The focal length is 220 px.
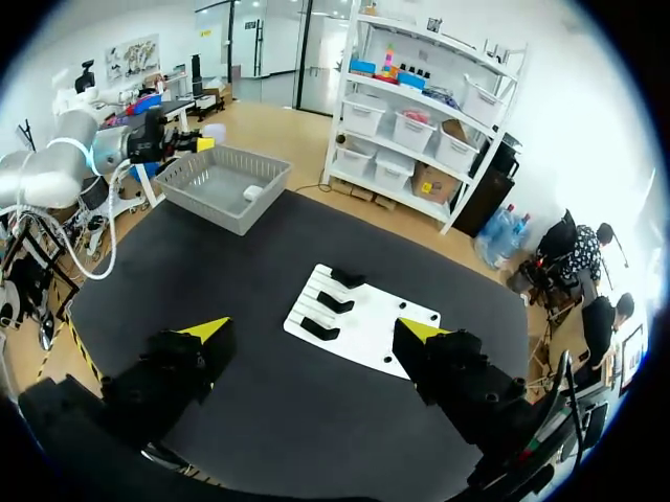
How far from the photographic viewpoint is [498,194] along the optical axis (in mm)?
1332

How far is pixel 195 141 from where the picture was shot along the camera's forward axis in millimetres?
348

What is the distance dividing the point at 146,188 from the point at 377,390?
198.9 centimetres

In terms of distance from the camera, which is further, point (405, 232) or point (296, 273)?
point (405, 232)

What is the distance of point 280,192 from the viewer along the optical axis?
60.0 cm

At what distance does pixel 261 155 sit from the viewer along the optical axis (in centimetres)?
58.8

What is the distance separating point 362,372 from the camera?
33.7cm

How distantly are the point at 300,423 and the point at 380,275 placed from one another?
1.122 ft

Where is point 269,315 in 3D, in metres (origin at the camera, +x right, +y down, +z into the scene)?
(-0.097, 0.132, 0.388)

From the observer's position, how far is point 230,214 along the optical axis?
0.436 meters

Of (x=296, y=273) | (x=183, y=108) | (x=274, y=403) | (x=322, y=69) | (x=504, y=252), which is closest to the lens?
(x=274, y=403)

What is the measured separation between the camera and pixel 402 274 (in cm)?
48.3

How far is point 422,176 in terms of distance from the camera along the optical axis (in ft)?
5.171

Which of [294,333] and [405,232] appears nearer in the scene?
[294,333]

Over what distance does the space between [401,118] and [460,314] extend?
128.8cm

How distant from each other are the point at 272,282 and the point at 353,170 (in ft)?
4.966

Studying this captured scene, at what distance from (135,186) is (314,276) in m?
2.451

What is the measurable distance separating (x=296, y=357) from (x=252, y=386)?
9.4 cm

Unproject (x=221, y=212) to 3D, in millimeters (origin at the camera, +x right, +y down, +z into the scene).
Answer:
(-217, -68, 440)

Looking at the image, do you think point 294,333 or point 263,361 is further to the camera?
point 294,333

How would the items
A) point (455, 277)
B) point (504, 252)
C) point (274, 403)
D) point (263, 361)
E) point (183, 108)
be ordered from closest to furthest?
point (274, 403) → point (263, 361) → point (455, 277) → point (183, 108) → point (504, 252)

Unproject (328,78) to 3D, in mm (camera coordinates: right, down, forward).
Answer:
(95, -2586, 2758)

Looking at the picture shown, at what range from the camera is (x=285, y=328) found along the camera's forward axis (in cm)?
36.9
